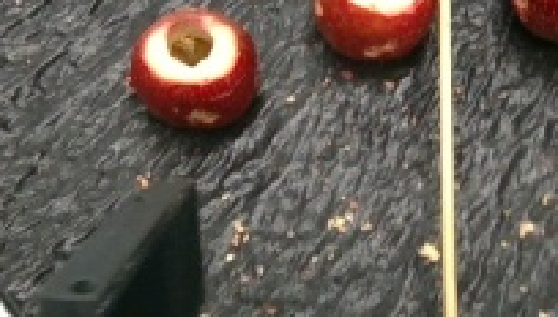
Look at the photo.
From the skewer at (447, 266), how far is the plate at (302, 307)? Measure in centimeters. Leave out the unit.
3.3
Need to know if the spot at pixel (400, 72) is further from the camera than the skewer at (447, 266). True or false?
true
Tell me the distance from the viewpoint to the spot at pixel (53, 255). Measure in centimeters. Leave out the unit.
12.9
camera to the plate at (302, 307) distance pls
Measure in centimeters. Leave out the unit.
12.7
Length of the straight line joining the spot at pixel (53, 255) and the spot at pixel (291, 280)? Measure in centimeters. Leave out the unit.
5.0
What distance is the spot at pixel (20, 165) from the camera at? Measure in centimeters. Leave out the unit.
13.8
